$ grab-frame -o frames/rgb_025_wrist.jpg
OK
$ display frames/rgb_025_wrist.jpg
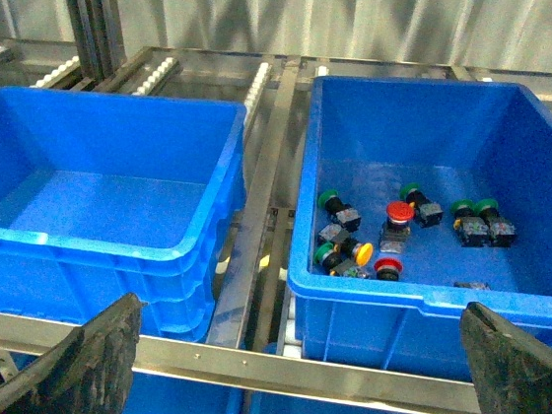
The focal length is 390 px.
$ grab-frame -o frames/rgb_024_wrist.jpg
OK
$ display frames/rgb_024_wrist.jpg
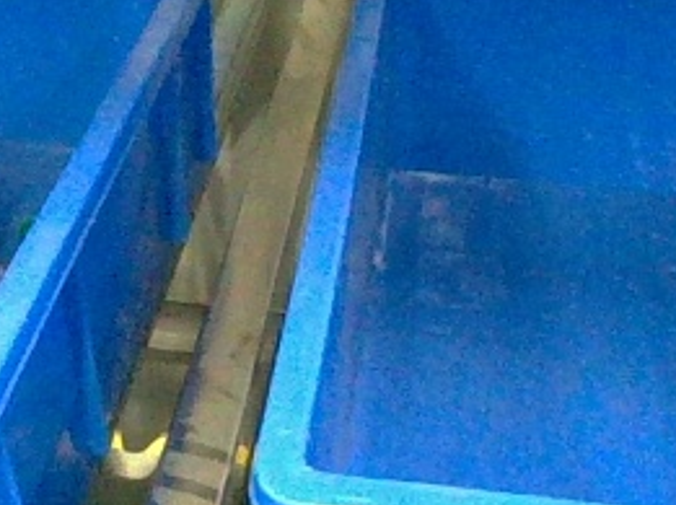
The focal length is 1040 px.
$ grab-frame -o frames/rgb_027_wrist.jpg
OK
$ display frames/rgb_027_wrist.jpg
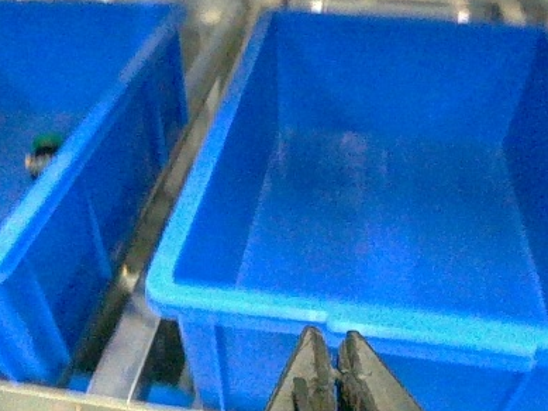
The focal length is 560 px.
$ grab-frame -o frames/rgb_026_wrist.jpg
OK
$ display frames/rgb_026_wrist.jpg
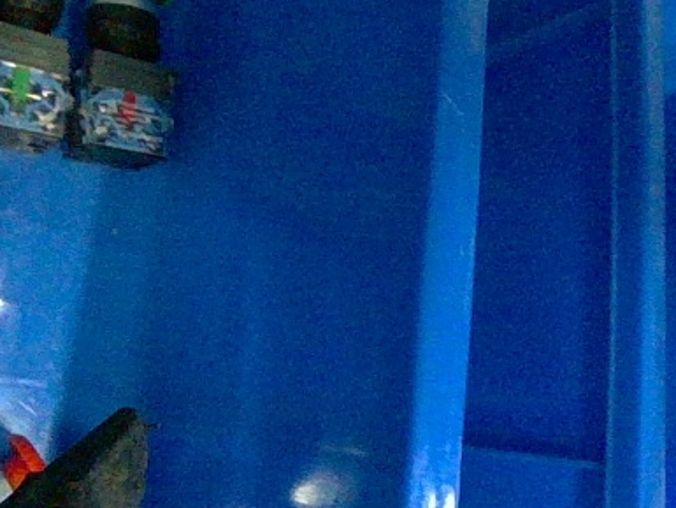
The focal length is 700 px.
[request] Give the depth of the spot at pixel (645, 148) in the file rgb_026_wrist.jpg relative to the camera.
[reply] The photo places the spot at pixel (645, 148) in the file rgb_026_wrist.jpg at a depth of 24.5 cm.
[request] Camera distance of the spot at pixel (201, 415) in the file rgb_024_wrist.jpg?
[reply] The distance from the camera to the spot at pixel (201, 415) in the file rgb_024_wrist.jpg is 53.2 cm.
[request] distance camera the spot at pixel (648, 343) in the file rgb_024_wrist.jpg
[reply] The distance between the lens and the spot at pixel (648, 343) in the file rgb_024_wrist.jpg is 65.9 cm.
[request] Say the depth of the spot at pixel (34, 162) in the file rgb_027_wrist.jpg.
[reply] The spot at pixel (34, 162) in the file rgb_027_wrist.jpg appears at a camera distance of 74.2 cm.
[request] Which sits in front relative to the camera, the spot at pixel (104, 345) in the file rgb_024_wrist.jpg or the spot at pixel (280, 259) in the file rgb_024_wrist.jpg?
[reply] When the spot at pixel (104, 345) in the file rgb_024_wrist.jpg and the spot at pixel (280, 259) in the file rgb_024_wrist.jpg are compared by distance to the camera, the closer is the spot at pixel (104, 345) in the file rgb_024_wrist.jpg.
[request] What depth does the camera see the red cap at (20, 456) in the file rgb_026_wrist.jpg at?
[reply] Relative to the camera, the red cap at (20, 456) in the file rgb_026_wrist.jpg sits at a depth of 24.8 cm.
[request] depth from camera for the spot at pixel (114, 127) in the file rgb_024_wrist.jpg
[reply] The spot at pixel (114, 127) in the file rgb_024_wrist.jpg sits 50.0 cm from the camera.
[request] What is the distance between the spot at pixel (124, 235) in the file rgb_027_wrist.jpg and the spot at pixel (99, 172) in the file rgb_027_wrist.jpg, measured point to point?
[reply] The actual distance between the spot at pixel (124, 235) in the file rgb_027_wrist.jpg and the spot at pixel (99, 172) in the file rgb_027_wrist.jpg is close to 9.9 cm.
